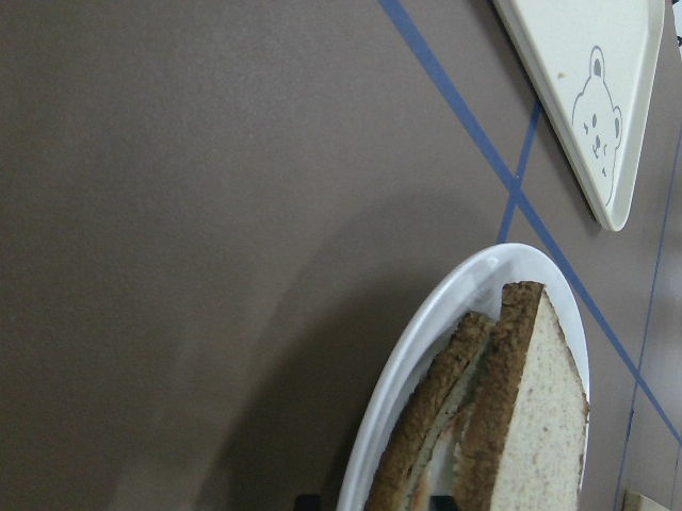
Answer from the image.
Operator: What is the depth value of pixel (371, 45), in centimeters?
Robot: 18.6 centimeters.
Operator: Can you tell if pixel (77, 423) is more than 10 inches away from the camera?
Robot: No.
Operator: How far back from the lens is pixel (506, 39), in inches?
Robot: 10.6 inches.
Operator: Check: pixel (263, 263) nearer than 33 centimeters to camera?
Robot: Yes.
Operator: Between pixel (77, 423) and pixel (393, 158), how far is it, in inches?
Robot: 5.6 inches.
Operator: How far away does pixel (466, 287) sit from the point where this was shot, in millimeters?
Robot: 194 millimeters.
